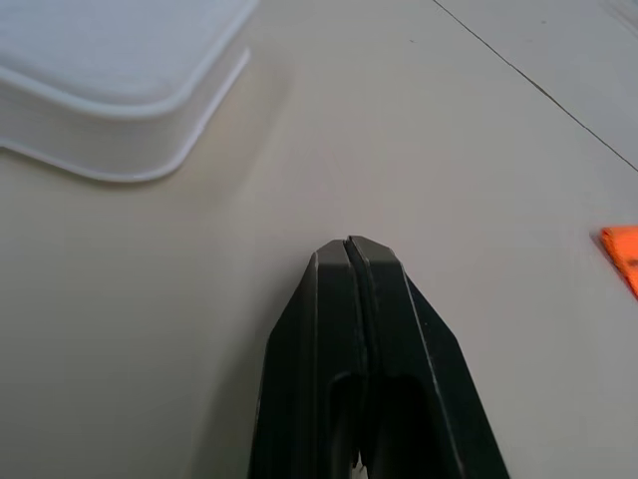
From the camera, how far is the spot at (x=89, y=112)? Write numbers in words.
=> eight centimetres
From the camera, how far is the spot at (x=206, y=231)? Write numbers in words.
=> nine centimetres
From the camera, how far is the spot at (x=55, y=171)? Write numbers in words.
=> nine centimetres
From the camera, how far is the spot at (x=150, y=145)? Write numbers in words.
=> nine centimetres
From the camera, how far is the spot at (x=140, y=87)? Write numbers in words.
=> eight centimetres
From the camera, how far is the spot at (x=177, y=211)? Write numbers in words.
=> ten centimetres
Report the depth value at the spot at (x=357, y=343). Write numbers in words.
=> six centimetres
